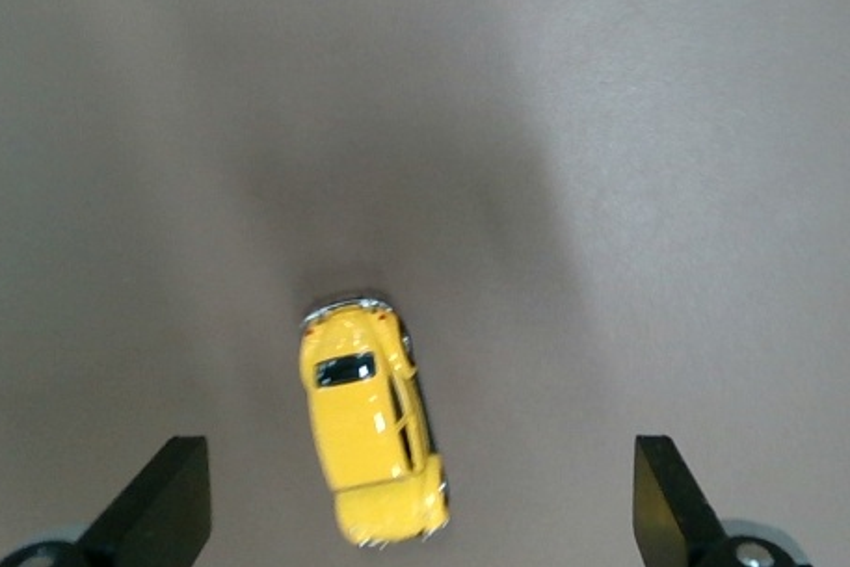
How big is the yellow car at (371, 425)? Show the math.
Real span ~ 10.6 cm
Endpoints: (338, 299), (401, 540)
Span in the image = sqrt((401 - 338)**2 + (540 - 299)**2) = 249 px
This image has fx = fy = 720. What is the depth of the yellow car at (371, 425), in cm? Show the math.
Depth = focal length * real span / span in the image = 720 * 10.6 / 249 = 30.7 cm
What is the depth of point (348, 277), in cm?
32.1
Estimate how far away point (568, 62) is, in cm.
30.4
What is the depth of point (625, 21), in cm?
30.1
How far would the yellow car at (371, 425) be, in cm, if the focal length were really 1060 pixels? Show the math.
Depth = focal length * real span / span in the image = 1060 * 10.6 / 249 = 45.1 cm
